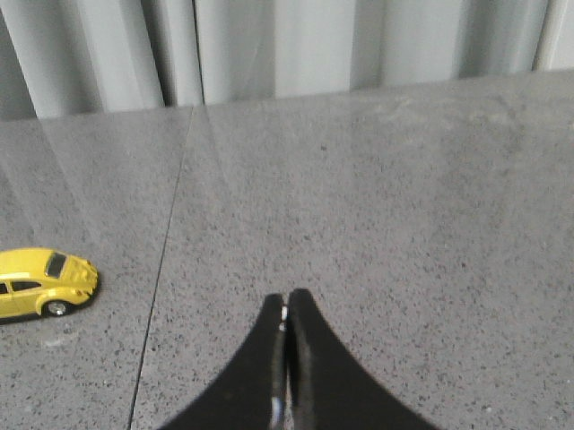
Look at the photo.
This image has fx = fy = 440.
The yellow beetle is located 26.5 centimetres from the end effector's fingertips.
